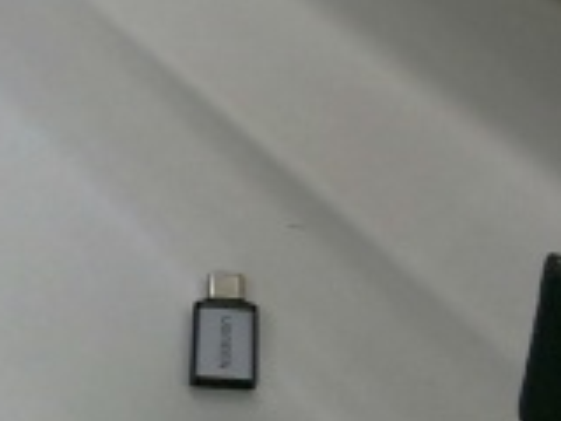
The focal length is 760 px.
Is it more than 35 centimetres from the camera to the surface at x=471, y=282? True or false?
False.

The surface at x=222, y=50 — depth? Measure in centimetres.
21.4 centimetres from the camera.

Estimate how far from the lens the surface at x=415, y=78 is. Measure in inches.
The camera is 8.5 inches from the surface at x=415, y=78.

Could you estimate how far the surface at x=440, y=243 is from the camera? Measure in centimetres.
Depth: 18.9 centimetres.

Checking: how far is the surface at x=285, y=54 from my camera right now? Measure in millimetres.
Somewhere near 216 millimetres.

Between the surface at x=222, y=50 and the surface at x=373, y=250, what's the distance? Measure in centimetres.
I'd say 7.1 centimetres.

